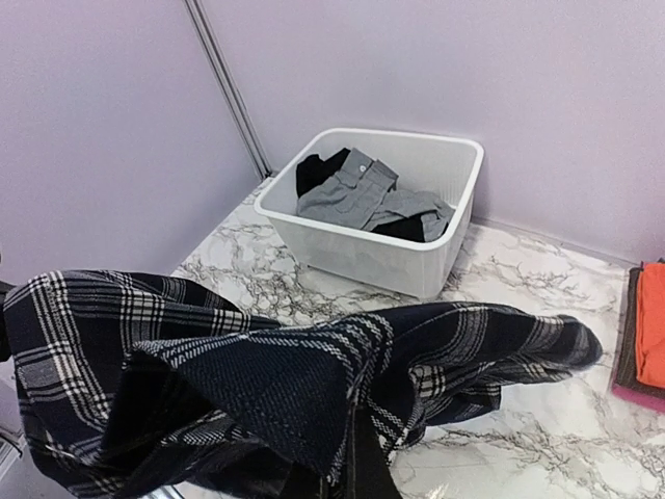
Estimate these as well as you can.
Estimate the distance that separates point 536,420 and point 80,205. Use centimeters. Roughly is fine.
I'd say 91 centimeters.
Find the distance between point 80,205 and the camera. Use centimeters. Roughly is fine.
64 centimeters, roughly.
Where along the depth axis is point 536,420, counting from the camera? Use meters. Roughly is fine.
Approximately 0.39 meters.
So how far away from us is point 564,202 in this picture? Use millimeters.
Roughly 539 millimeters from the viewpoint.
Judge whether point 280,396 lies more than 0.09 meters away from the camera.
no
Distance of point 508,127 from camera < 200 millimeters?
no
